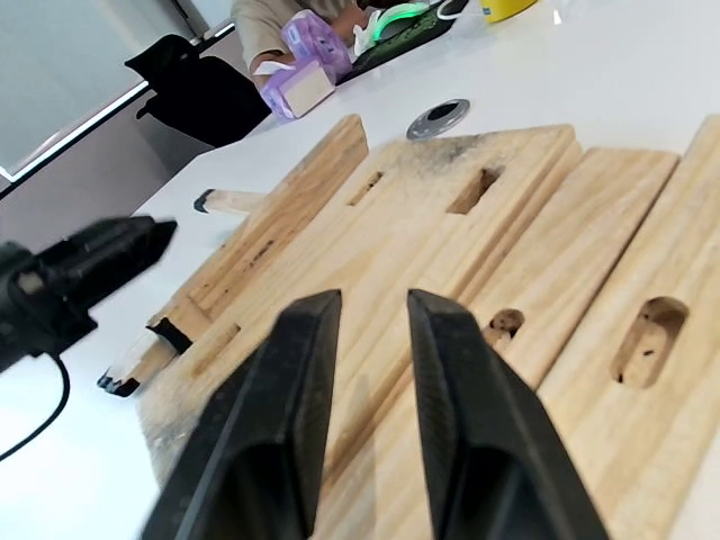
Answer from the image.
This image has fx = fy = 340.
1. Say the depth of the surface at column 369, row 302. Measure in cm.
Approximately 15.2 centimeters
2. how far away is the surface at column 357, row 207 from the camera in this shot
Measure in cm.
Approximately 21.8 centimeters
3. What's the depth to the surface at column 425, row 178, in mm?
Approximately 200 millimeters
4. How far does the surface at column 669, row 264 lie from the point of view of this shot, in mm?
Approximately 107 millimeters
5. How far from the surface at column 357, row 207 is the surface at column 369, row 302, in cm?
Approximately 8.8 centimeters
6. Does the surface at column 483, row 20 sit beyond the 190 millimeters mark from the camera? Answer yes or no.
Yes
